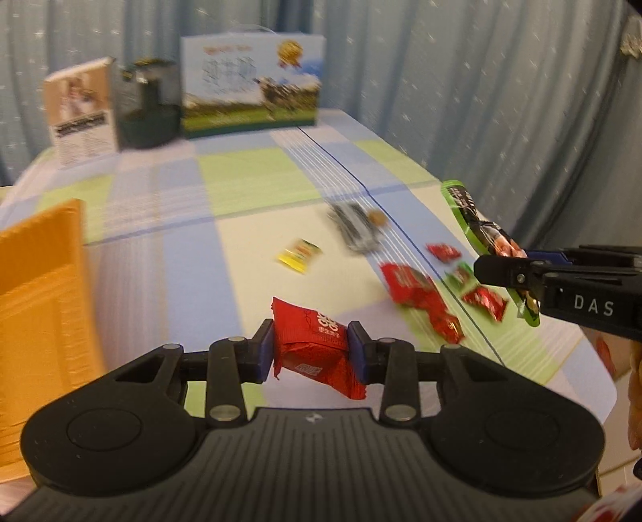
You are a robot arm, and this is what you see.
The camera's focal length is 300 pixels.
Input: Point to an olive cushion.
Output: Not in the image.
Input: Locate the table and estimate the distance from the camera (mm).
Output: 249,177, 426 mm
Input: camera to the surface at 258,396 distance pls
Give it in mm.
Output: 207
